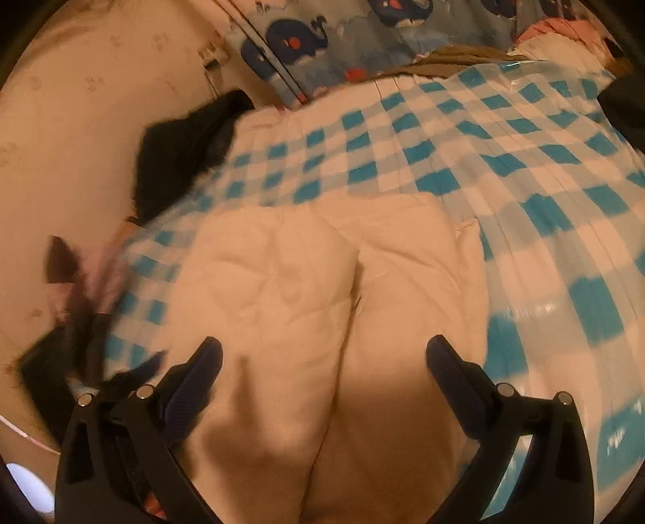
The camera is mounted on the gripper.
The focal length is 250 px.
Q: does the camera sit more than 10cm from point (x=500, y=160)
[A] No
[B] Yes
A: [B]
